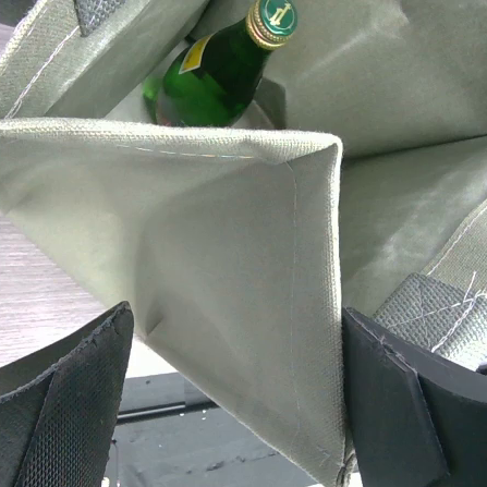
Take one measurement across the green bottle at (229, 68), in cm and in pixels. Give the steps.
True size: about 5.1 cm
Opposite edges: (203, 38), (253, 96)
Apparent size = sqrt((253 - 203)^2 + (96 - 38)^2) = 77 px
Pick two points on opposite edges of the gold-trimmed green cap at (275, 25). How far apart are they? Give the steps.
True size: about 2.9 cm
Opposite edges: (246, 25), (296, 25)
Apparent size = 296 - 246 = 50 px
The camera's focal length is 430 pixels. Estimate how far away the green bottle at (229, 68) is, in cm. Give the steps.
Depth = focal length * true size / apparent size = 430 * 5.1 / 77 = 28.5 cm
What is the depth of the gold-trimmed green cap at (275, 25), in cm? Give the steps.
Depth = focal length * true size / apparent size = 430 * 2.9 / 50 = 24.9 cm
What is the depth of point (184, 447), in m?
0.406
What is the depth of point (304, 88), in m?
0.335
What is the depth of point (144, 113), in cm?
39.0
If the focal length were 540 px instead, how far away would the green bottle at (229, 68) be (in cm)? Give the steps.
Depth = focal length * true size / apparent size = 540 * 5.1 / 77 = 35.8 cm
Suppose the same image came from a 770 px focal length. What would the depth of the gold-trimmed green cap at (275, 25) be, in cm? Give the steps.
Depth = focal length * true size / apparent size = 770 * 2.9 / 50 = 44.7 cm
